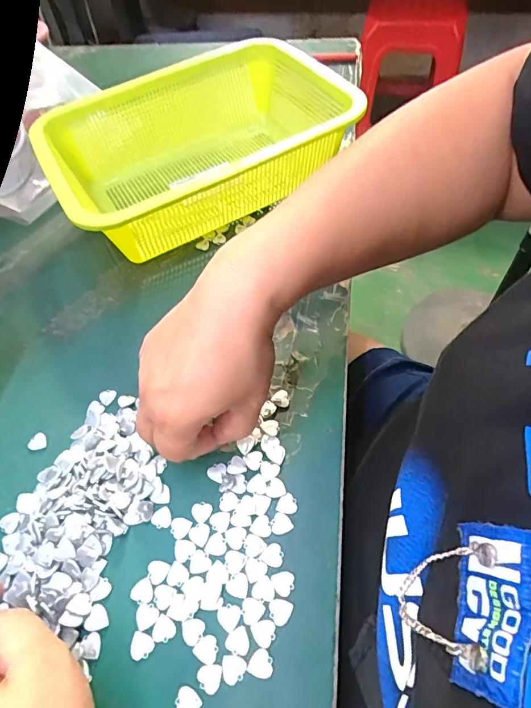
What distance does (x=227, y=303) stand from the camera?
0.729 feet

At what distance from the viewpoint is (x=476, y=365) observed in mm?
181

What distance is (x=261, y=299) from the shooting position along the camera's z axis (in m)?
0.23

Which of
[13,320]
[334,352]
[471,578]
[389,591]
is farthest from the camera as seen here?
[13,320]

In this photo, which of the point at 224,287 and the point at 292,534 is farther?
the point at 292,534

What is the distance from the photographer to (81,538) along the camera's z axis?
257mm

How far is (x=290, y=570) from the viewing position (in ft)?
0.81

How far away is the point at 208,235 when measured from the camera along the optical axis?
0.41 metres

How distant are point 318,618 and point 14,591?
16.9 centimetres

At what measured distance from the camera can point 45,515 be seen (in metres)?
0.26

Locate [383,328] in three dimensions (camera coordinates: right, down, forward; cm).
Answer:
(34.1, -7.3, 128.1)

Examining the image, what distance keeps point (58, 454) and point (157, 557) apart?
0.333 ft

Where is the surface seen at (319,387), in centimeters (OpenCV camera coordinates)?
(3.8, 2.3, 31.3)

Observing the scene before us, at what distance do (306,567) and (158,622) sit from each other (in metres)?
0.09

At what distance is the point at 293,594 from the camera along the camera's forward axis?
0.24m

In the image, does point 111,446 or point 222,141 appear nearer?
point 111,446

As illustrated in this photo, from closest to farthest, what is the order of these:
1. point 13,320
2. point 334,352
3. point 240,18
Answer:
point 334,352
point 13,320
point 240,18

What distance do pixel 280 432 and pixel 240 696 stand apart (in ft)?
0.47

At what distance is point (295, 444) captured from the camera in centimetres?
29.1

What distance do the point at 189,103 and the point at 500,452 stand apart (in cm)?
45.0

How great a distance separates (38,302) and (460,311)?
1082mm

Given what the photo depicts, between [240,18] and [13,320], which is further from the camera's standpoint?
[240,18]

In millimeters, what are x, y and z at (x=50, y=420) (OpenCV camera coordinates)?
(-153, 47, 315)
